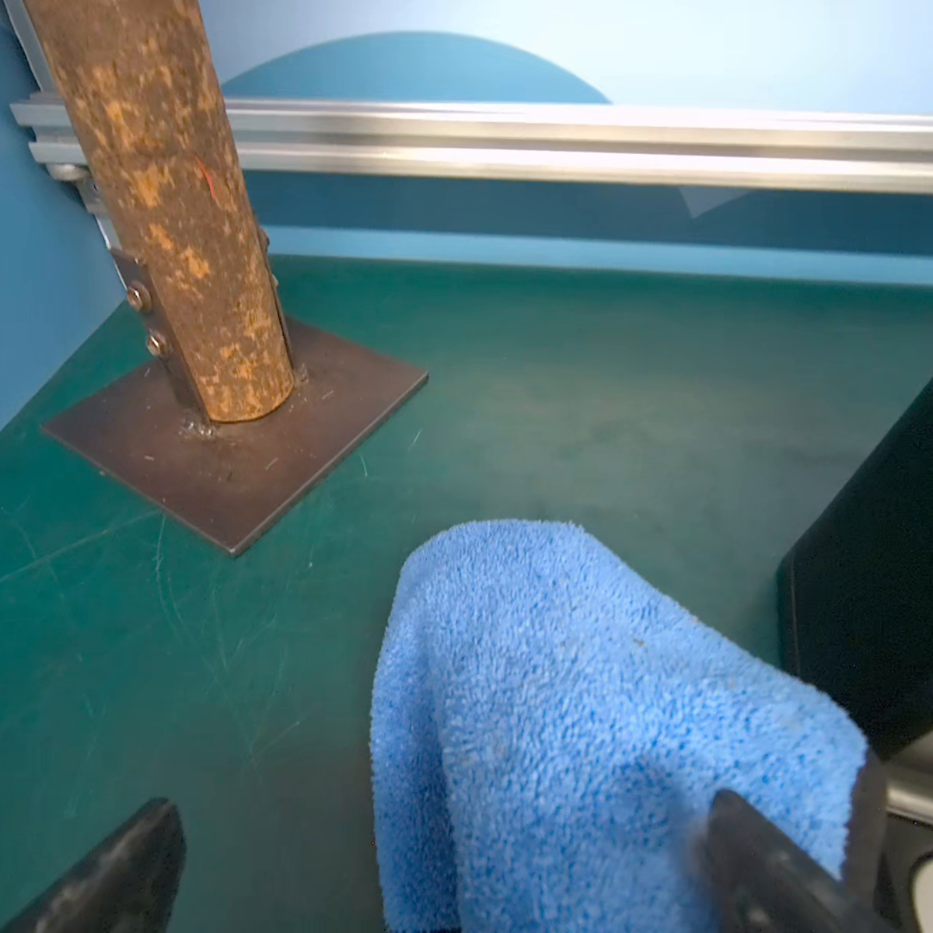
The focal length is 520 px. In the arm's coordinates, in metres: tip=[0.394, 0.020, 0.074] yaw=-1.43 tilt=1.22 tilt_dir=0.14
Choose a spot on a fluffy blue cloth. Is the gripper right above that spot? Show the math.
Fluffy blue cloth: at (576, 687)
Where the gripper would land: (446, 852)
Gap right in the image ≈ 0.025 m
Gap up in the image ≈ 0.012 m
Image right, in the arm's axes = (cos(yaw), sin(yaw)) = (cos(-1.43), sin(-1.43)) = (0.140, -0.990)
Image up, in the arm's axes = (-sin(yaw), cos(yaw)) = (0.990, 0.140)
Move = gap right × image right + gap up × image up = 0.025 × (0.140, -0.990) + 0.012 × (0.990, 0.140) = (0.015, -0.023) m
New position = tip + move = (0.394, 0.020) + (0.015, -0.023) = (0.409, -0.003) m
Distance to move = √(0.015² + (-0.023)²) = 0.027 m
Lined up (within 0.02 m)? 0.027 ≥ 0.02, so no
